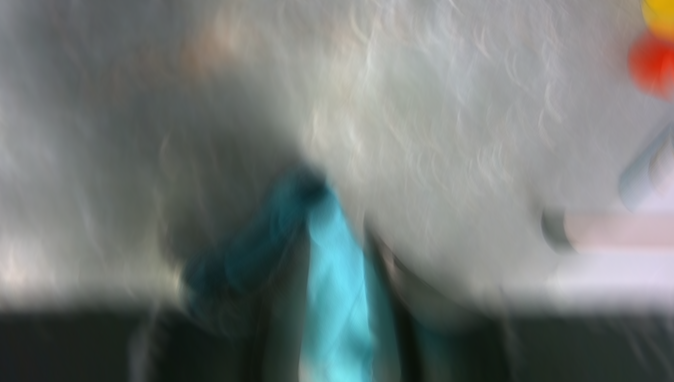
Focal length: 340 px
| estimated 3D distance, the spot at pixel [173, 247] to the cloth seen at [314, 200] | 0.060 meters. |
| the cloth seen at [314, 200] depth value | 0.153 meters. |
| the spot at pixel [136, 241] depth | 0.124 meters. |
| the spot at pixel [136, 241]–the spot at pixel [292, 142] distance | 0.068 meters. |
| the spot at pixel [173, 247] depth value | 0.134 meters. |
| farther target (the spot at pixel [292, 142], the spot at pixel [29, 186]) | The spot at pixel [292, 142]. |
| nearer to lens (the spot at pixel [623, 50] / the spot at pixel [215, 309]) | The spot at pixel [215, 309]. |
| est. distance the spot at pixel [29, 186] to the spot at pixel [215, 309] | 0.072 meters. |
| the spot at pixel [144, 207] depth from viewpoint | 0.118 meters. |
